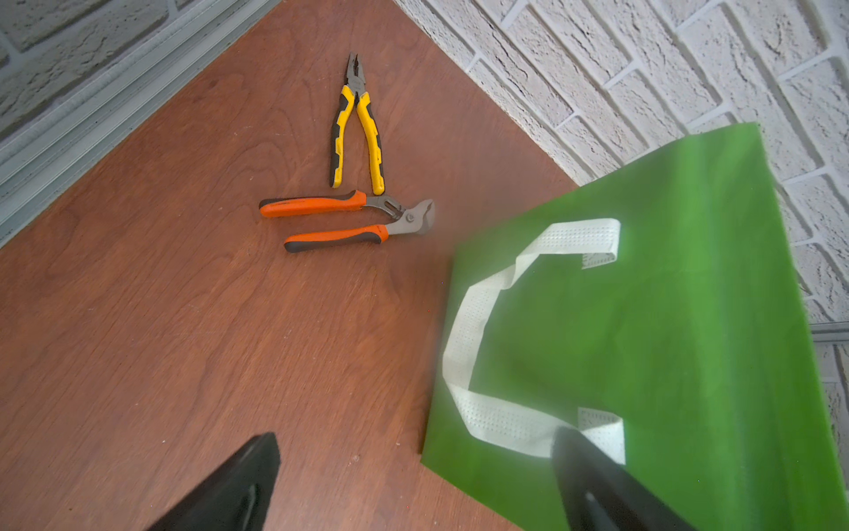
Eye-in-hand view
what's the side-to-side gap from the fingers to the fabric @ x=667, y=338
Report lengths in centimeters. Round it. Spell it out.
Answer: Right: thirteen centimetres.
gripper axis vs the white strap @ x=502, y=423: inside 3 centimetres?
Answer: No.
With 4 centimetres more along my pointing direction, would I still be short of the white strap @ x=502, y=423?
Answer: Yes.
